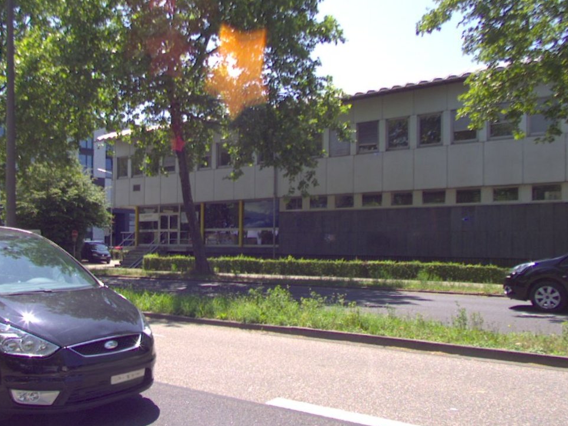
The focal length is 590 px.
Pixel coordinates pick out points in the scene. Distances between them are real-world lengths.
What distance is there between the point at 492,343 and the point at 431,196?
76.5 ft

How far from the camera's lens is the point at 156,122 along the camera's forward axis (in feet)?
85.8

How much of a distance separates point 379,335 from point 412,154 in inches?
825

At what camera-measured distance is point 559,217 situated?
26.1 m

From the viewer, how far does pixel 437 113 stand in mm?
28418

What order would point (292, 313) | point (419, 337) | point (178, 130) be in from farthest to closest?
point (178, 130) → point (292, 313) → point (419, 337)

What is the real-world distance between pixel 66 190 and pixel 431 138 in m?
26.8

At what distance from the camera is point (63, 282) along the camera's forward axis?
19.5ft

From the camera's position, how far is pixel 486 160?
89.2 feet

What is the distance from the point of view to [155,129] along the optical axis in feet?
81.2

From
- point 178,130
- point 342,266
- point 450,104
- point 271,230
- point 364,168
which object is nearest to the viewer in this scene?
point 178,130

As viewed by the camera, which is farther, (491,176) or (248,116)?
(491,176)

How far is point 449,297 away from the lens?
16162 mm

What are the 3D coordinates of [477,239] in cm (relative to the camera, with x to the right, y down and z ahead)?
(832, 116, 2768)

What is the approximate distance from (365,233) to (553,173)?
8458mm

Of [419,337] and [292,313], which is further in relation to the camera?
[292,313]

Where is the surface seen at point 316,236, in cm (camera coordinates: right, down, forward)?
(160, 121, 3197)

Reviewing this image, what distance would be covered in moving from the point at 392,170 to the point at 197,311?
20068mm

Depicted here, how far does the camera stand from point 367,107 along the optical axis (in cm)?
3022

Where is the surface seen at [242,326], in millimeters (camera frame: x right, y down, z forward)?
(-717, 1872, 9923)

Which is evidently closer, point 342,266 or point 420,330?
point 420,330

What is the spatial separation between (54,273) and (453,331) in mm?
5900

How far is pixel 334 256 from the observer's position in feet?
103
